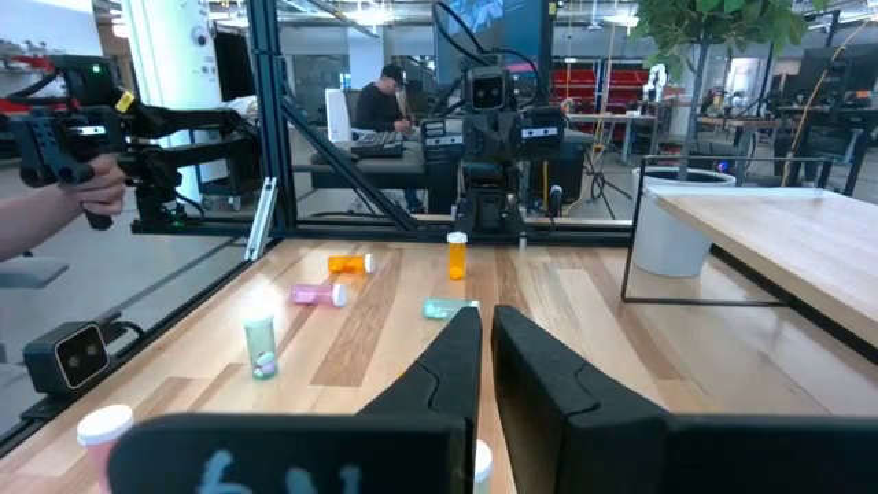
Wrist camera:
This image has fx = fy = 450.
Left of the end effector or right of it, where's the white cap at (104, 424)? left
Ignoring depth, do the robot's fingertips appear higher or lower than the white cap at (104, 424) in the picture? higher
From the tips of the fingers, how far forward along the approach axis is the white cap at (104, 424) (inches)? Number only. 4.9
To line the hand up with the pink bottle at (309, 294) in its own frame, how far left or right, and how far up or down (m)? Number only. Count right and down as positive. [-0.165, 0.170]
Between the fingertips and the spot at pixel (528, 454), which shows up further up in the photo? the fingertips
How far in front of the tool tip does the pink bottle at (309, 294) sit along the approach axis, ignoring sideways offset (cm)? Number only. 35.9
